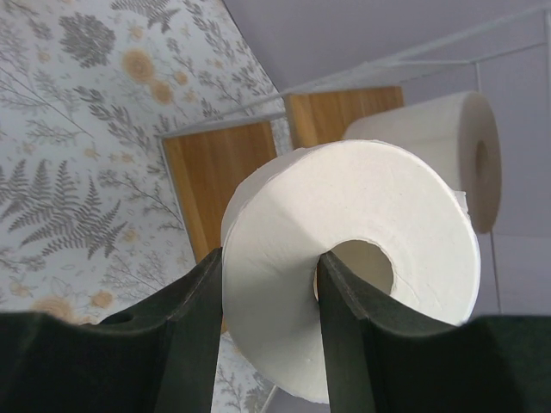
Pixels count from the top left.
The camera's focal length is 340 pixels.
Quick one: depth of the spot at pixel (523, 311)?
approx. 496 mm
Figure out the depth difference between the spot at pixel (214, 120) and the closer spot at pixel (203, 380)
approx. 407 mm
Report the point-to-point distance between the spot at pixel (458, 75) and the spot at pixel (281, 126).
approx. 276 mm
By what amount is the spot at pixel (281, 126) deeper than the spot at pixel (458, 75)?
approx. 145 mm
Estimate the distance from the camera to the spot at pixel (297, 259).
approx. 130 mm
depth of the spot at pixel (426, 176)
approx. 132 mm
